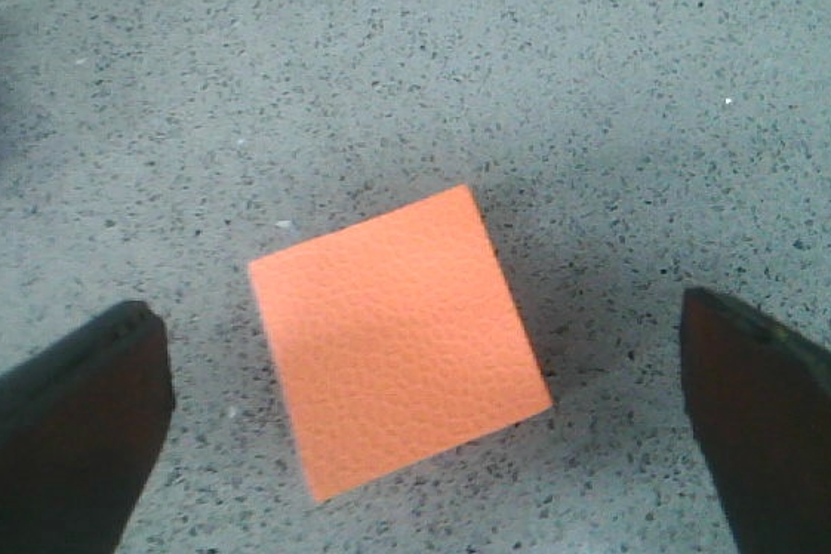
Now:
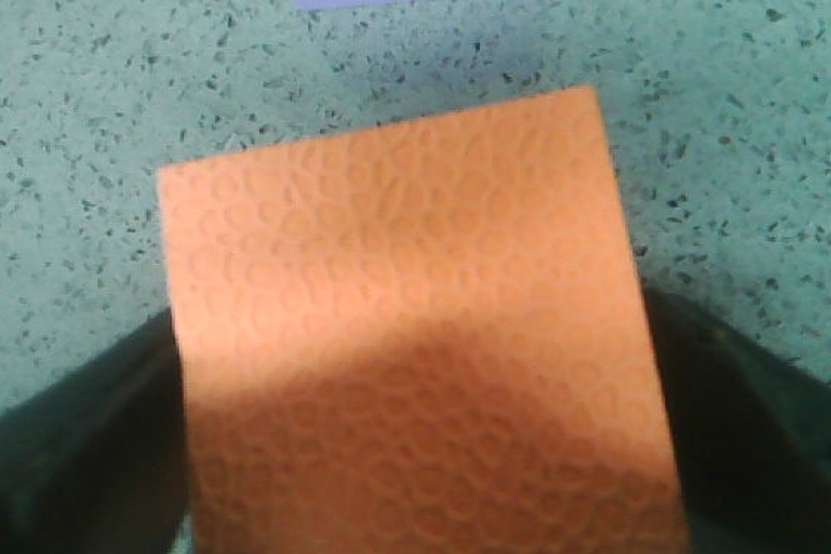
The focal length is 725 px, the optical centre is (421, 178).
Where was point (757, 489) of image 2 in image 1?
on the gripper
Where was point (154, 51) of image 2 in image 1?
out of view
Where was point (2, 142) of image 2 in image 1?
out of view
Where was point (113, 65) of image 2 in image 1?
out of view
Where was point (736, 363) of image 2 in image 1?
on the gripper
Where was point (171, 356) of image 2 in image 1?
on the gripper
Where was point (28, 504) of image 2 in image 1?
on the gripper
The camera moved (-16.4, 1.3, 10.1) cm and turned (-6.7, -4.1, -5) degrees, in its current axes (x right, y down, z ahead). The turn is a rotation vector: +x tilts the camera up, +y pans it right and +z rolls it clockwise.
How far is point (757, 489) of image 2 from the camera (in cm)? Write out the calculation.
Match in image 1: it moves with the camera, so can't triangulate
Estimated depth ~ 8.1 cm
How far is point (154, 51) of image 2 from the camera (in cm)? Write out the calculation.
Match in image 1: out of view, so can't triangulate
Estimated depth ~ 17.1 cm
